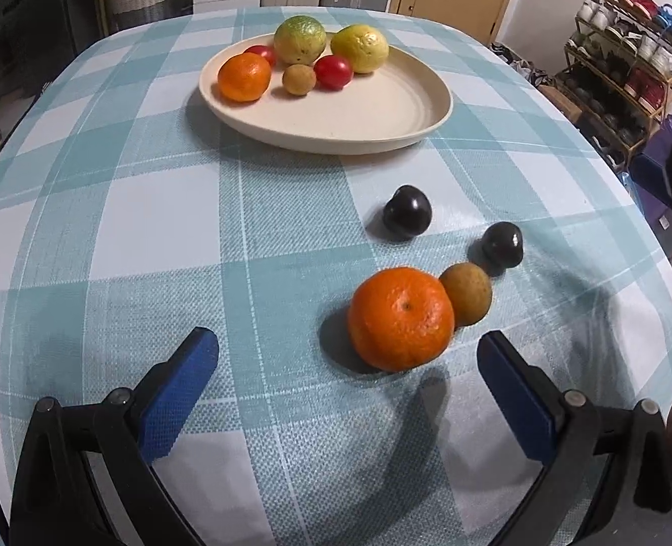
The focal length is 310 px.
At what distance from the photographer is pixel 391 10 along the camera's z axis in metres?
1.523

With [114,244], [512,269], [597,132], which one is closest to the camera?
[114,244]

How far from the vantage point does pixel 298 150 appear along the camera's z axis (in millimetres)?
167

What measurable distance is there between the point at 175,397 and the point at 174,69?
309 mm

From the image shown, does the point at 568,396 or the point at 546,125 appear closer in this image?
the point at 568,396

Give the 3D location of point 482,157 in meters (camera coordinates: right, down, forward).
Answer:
(0.114, -0.088, 0.211)

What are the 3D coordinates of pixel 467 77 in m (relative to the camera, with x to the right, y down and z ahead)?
(0.159, -0.232, 0.295)

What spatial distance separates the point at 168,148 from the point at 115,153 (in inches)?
1.84

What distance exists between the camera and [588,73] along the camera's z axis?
99.1 centimetres

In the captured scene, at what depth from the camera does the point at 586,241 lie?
0.184 m

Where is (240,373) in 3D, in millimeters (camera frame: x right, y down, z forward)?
(-40, 42, 120)

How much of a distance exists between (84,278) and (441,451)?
0.192 m

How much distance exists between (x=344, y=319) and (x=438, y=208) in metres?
0.092

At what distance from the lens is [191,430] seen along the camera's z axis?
0.105 m

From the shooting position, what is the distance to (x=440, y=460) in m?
0.109

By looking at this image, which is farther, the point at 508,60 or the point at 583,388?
the point at 508,60

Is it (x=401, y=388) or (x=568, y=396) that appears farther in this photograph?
(x=401, y=388)

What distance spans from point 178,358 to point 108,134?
0.683 feet

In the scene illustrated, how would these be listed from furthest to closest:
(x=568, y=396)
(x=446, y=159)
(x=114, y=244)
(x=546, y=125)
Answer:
(x=546, y=125), (x=446, y=159), (x=114, y=244), (x=568, y=396)

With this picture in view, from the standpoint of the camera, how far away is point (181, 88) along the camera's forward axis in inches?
8.49

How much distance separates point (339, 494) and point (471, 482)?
0.058 metres

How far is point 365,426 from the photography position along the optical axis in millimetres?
115

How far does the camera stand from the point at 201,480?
0.313ft
